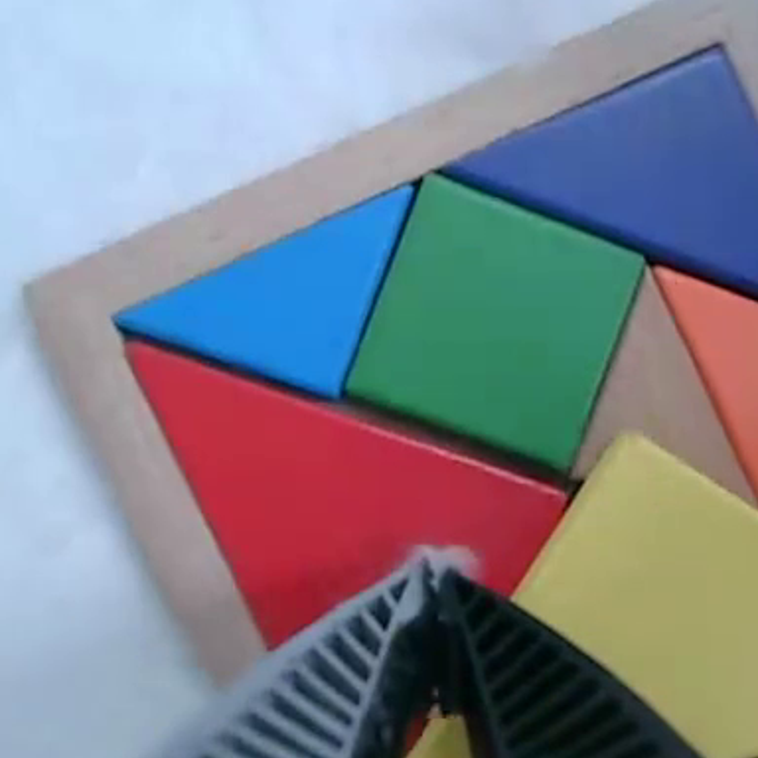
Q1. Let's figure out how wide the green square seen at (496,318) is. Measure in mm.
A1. 35

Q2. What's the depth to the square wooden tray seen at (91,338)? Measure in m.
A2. 0.130

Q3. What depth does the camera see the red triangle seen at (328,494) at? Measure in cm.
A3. 12.9

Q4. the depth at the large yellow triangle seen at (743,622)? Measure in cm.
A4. 12.5

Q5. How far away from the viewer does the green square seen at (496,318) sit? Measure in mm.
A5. 131

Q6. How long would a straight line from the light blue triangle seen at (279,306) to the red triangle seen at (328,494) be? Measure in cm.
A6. 2.8

